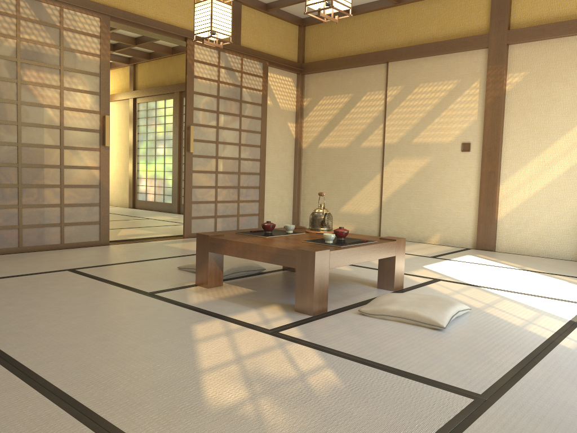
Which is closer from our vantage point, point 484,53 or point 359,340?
point 359,340

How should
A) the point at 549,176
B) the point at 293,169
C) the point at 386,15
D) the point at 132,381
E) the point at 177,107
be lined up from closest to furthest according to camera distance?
the point at 132,381, the point at 549,176, the point at 386,15, the point at 293,169, the point at 177,107

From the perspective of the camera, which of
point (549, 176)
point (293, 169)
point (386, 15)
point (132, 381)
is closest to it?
point (132, 381)

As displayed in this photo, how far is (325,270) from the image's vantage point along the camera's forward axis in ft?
8.98

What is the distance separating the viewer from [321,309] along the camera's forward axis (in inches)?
108

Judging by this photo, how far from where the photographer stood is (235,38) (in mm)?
6211

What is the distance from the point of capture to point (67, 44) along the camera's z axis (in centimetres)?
462

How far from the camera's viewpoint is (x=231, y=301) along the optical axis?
2929mm

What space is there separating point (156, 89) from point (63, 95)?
5053 millimetres

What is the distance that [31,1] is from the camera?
14.3 feet

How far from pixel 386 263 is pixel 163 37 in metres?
3.71

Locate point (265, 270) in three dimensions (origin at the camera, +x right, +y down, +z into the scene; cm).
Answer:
(-18, 43, 392)

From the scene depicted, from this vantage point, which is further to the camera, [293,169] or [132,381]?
[293,169]

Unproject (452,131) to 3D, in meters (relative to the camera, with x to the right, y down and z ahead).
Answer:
(1.90, -0.99, 5.81)

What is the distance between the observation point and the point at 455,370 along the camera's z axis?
1.97m

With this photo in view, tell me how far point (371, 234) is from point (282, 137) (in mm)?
1858

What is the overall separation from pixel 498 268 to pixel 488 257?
0.63 meters

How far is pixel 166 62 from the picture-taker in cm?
936

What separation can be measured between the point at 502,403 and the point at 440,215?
14.5 feet

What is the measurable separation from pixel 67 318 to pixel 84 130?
110 inches

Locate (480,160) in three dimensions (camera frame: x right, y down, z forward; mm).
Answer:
(2151, -629, 5603)

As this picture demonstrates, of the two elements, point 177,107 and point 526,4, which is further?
point 177,107

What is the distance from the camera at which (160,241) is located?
540 centimetres
